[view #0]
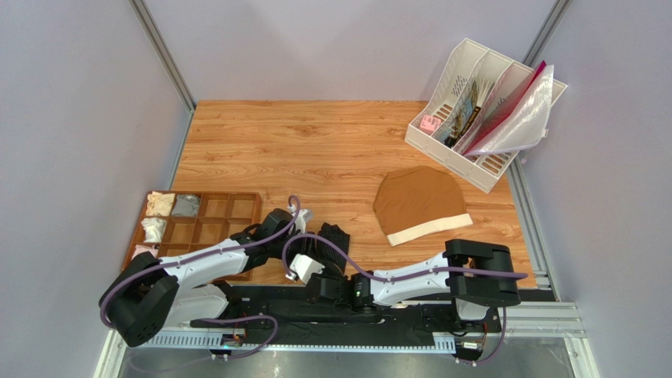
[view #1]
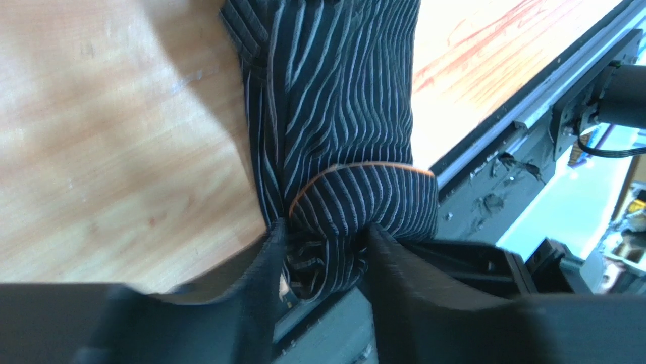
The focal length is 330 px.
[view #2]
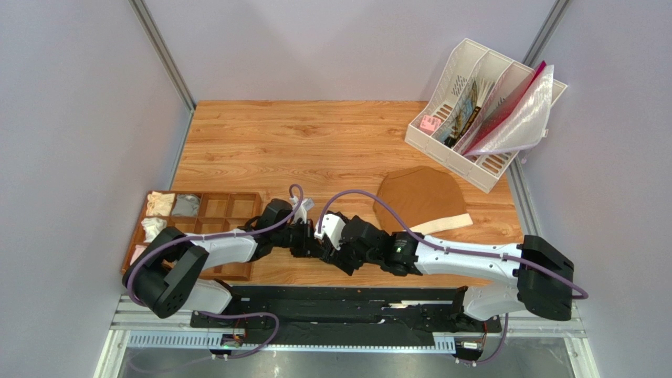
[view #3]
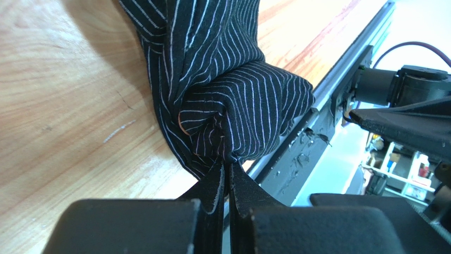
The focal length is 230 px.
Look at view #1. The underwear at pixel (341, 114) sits 5.3in from the camera.
